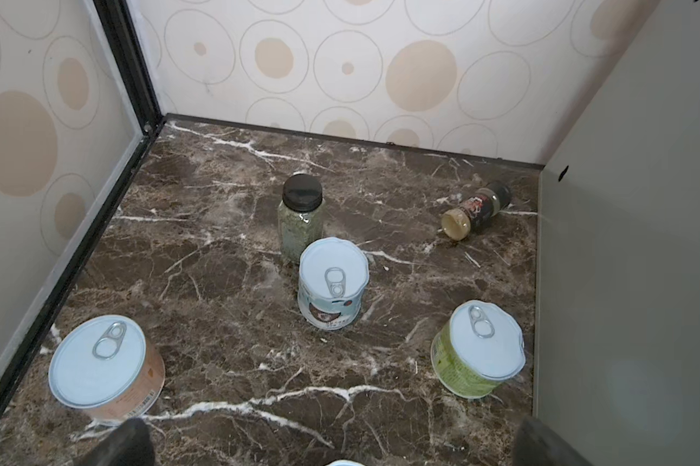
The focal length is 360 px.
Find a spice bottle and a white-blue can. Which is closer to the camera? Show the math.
Spice bottle: at (476, 210), depth ~ 48.5 cm
White-blue can: at (332, 283), depth ~ 37.4 cm
Depths: 37.4 < 48.5
Answer: white-blue can
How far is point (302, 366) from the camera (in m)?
0.384
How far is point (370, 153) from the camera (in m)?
0.587
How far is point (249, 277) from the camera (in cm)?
43.8
